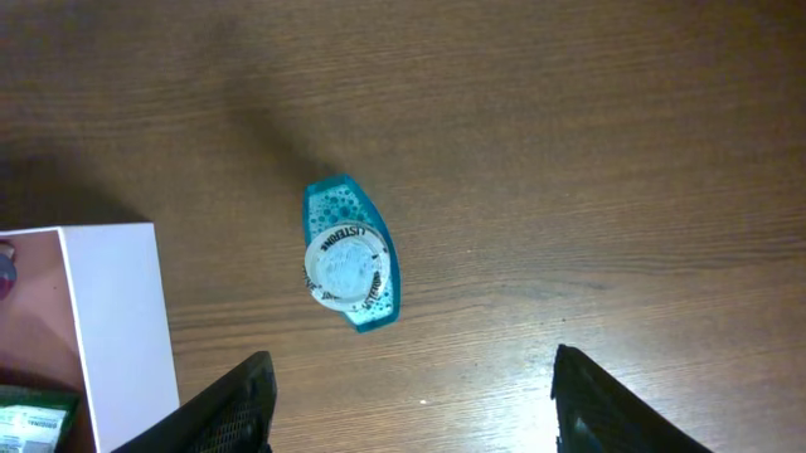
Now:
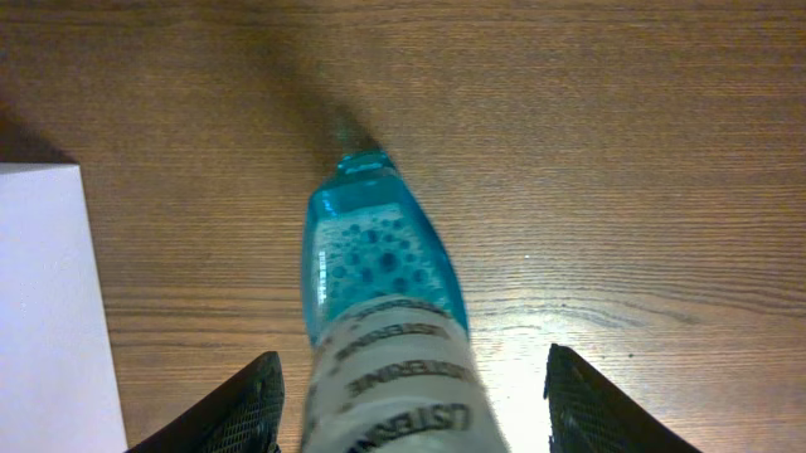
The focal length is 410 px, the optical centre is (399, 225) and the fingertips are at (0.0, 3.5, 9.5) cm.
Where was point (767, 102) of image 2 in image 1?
[611, 127]
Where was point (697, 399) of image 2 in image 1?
[625, 351]
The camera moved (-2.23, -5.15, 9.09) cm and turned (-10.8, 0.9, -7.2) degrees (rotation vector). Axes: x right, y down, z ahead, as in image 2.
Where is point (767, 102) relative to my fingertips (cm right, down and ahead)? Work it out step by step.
Same point in image 1: (611, 127)
Lens distortion: small
Corrected for the turn = (611, 127) rotated by (10.8, -0.9, 7.2) degrees = (631, 71)
Disparity in x = 631 - 767 = -136 px
Pixels from centre = 631 - 399 = 232 px
Depth = (focal length * move right - pixels from centre * move ahead) / disparity = (410 * (-2.23) - 232 * 9.09) / (-136) = (-914.3 - 2108.88) / (-136) = -3023.18 / (-136) = 22.2 cm
Right of the camera: about 20.2 cm
Down from the camera: about -6.8 cm
Offset = (right, down, depth) - fingertips = (20.2, -6.8, 22.2) - (0.0, 3.5, 9.5) = (20.2, -10.3, 12.7) cm
Between the fingers? no
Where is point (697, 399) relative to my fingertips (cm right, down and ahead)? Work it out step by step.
Same point in image 1: (625, 351)
Lens distortion: small
Corrected for the turn = (625, 351) rotated by (10.8, -0.9, 7.2) degrees = (595, 295)
Disparity in y = 295 - 399 = -104 px
Pixels from centre = 295 - 225 = 70 px
Depth = (focal length * move down - pixels from centre * move ahead) / disparity = (410 * (-5.15) - 70 * 9.09) / (-104) = (-2111.5 - 636.3) / (-104) = -2747.8 / (-104) = 26.4 cm
Right of the camera: about 19.4 cm
Down from the camera: about 11.4 cm
Offset = (right, down, depth) - fingertips = (19.4, 11.4, 26.4) - (0.0, 3.5, 9.5) = (19.4, 7.9, 16.9) cm
Between the fingers? no
